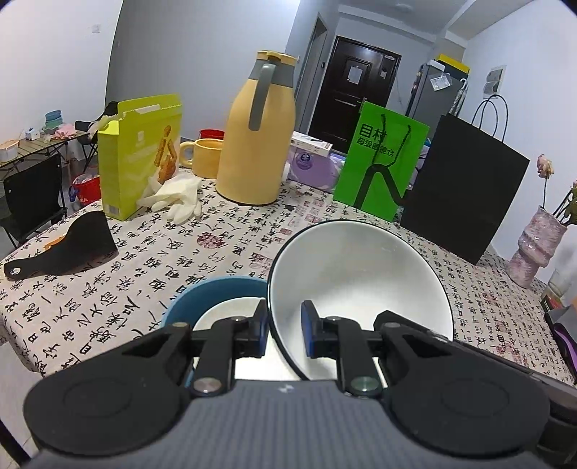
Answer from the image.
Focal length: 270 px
Q1. Would you say the surface at x=236, y=228 is behind the surface at x=387, y=70, depth-wise, from the camera's view? Return a boolean.
A1. False

Q2. Give me the depth of the surface at x=330, y=41.
A2. 12.1 feet

Q3. Determine the distance from the surface at x=330, y=41 to the surface at x=312, y=16.
A3. 4.5 feet

Q4. i need the depth for the surface at x=491, y=257
A4. 2.3 feet

